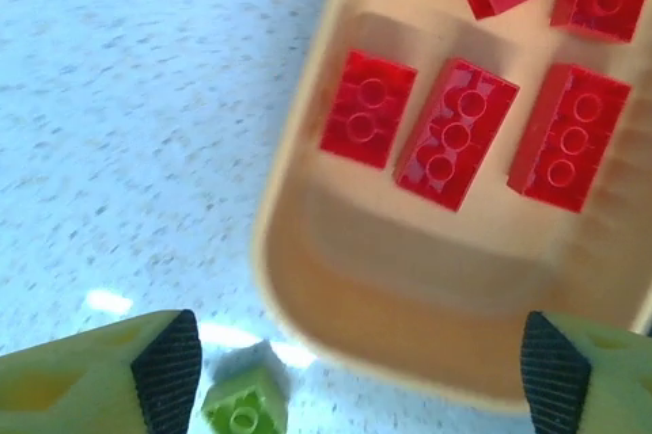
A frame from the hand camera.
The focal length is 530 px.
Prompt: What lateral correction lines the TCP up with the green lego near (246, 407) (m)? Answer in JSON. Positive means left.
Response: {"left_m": 0.056}

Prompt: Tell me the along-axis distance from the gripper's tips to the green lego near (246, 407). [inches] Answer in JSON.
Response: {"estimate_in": 4.1}

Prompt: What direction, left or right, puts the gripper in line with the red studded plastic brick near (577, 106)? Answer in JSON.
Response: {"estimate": "right"}

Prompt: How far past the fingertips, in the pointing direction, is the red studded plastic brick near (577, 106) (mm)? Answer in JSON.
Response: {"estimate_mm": 158}

